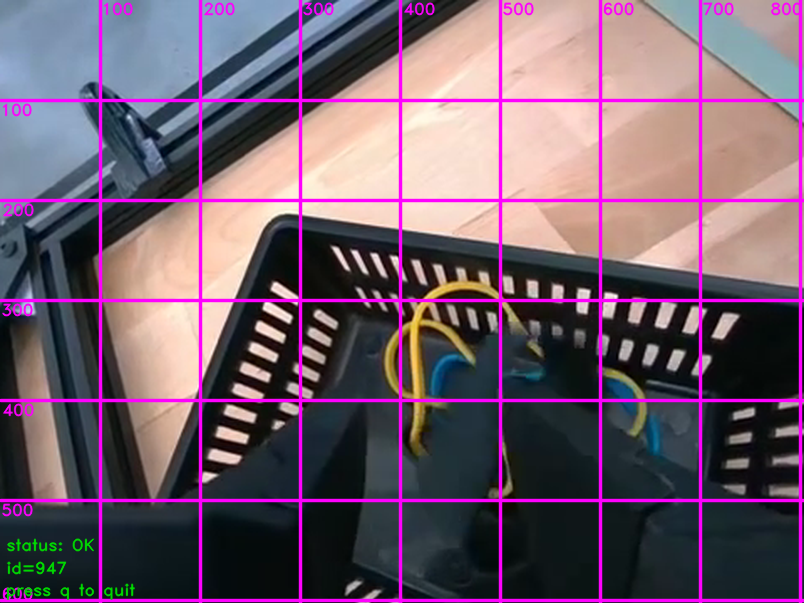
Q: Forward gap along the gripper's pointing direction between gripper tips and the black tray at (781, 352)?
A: 2 centimetres.
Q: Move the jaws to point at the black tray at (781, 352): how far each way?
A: Right by 9 centimetres / up by 0 centimetres.
